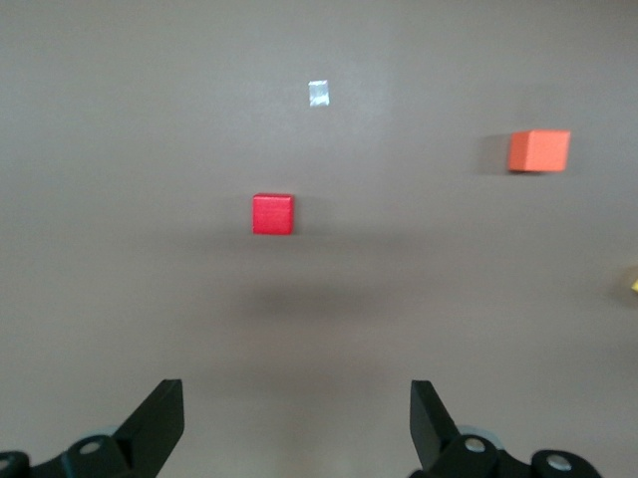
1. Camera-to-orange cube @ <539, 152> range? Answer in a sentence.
Its depth is about 47.5 cm.
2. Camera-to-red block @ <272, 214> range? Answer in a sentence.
Its depth is about 48.7 cm.
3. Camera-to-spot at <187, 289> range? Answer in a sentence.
Its depth is about 55.5 cm.
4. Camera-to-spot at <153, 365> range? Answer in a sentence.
Its depth is about 58.0 cm.
